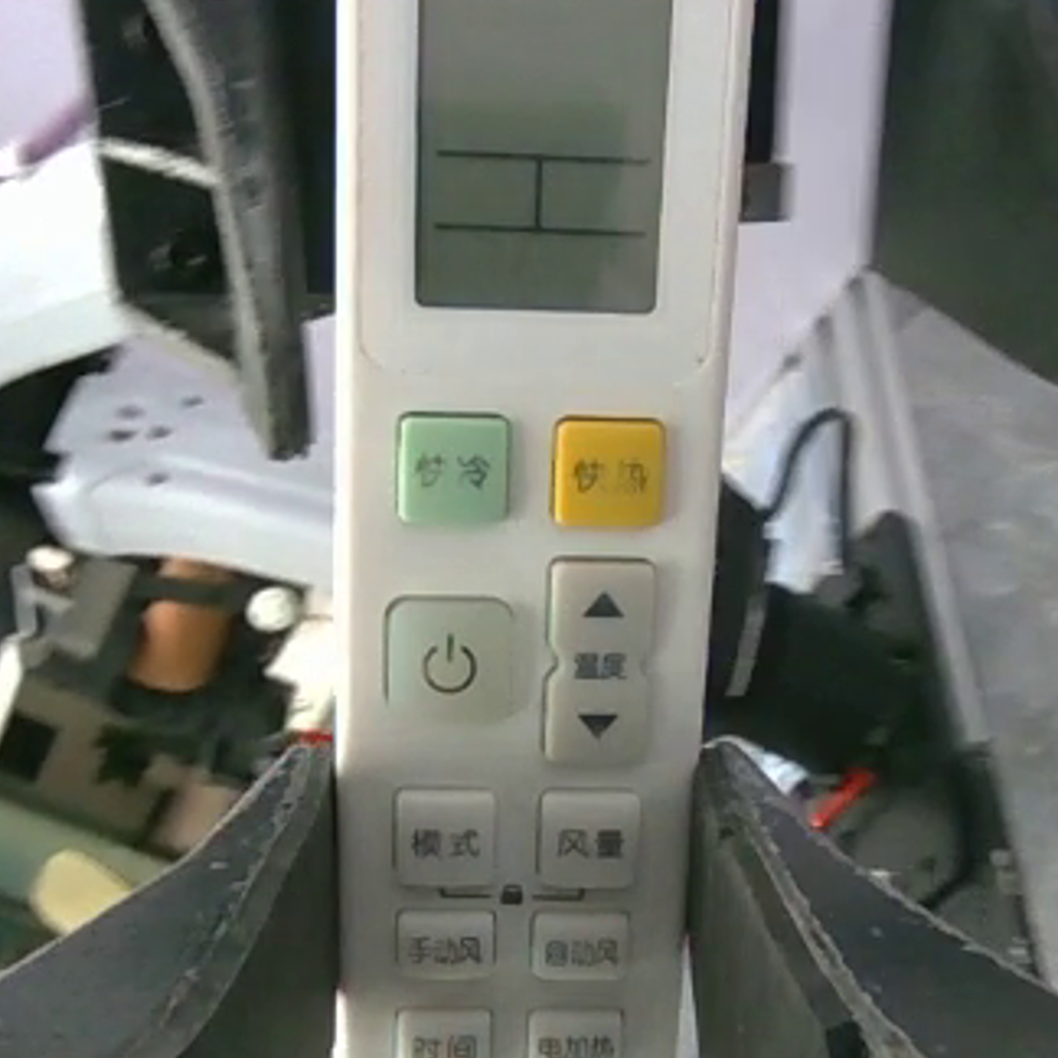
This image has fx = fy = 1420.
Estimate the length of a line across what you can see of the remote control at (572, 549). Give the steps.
True size ≈ 3.3 cm
Edge pixels: (341, 548), (710, 551)
Apparent size = sqrt((710 - 341)^2 + (551 - 548)^2) = 369 px
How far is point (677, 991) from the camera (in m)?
0.136
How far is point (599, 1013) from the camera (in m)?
0.136
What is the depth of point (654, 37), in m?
0.116
